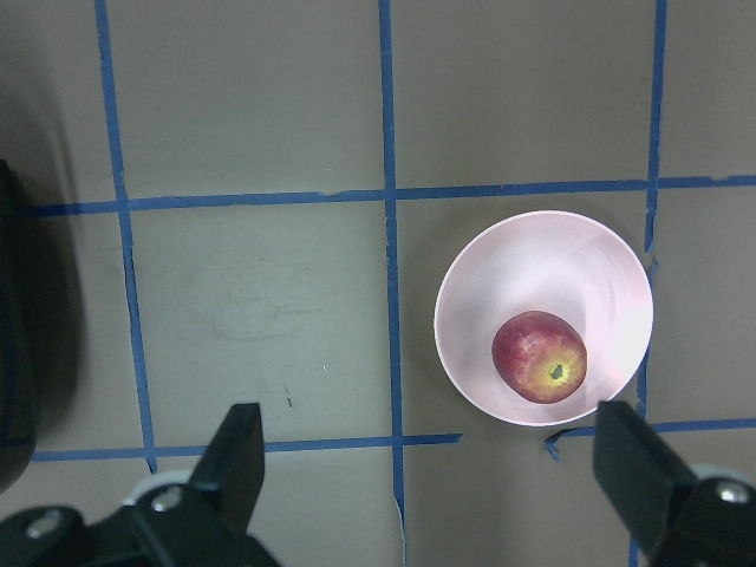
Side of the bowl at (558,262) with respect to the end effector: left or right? Right.
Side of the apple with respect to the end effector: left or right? Right.
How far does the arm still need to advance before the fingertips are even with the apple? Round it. 11 in.
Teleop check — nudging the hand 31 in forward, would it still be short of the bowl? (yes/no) No.
